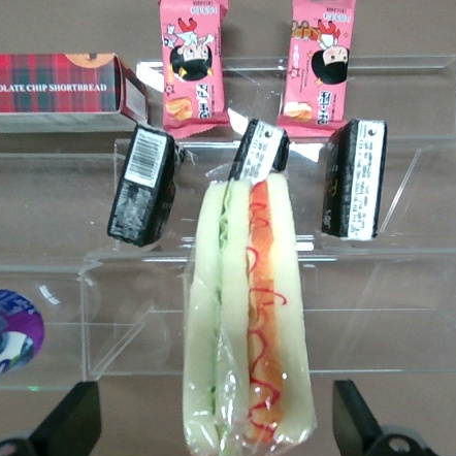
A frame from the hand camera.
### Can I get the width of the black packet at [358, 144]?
about 38 millimeters

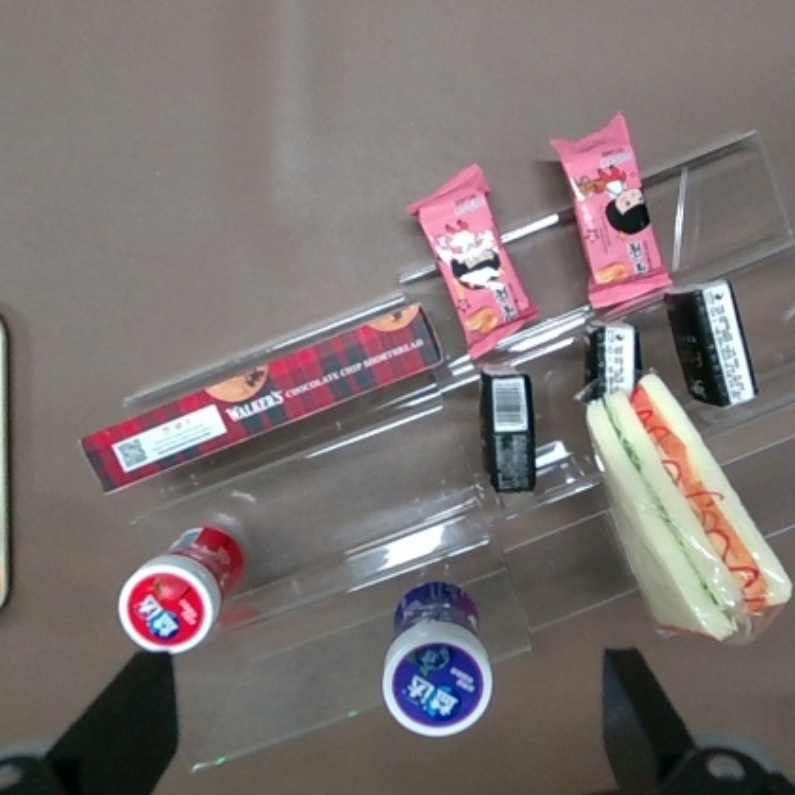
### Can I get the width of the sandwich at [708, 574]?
about 66 millimeters

